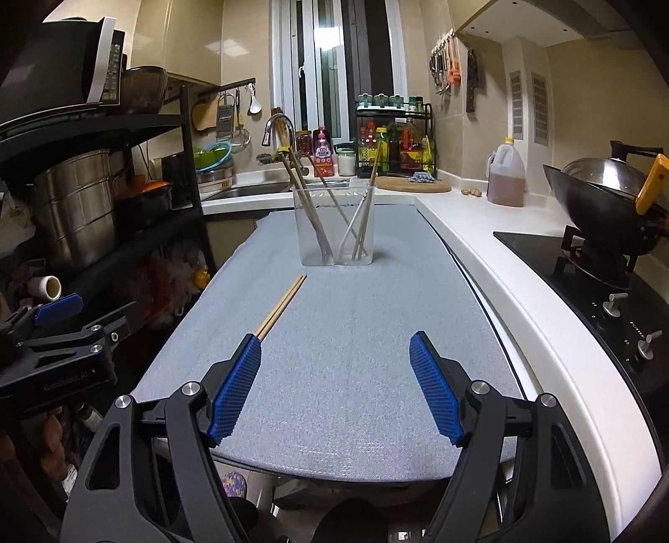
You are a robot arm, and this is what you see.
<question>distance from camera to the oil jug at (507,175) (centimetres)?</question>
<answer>69 centimetres</answer>
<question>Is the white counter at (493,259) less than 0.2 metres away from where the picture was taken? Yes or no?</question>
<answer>no</answer>
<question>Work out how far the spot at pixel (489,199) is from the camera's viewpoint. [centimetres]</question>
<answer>78 centimetres</answer>
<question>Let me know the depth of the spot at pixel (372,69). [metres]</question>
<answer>1.13 metres</answer>
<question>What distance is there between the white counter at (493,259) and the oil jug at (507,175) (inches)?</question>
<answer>21 inches</answer>
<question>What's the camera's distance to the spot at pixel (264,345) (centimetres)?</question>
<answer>32 centimetres</answer>
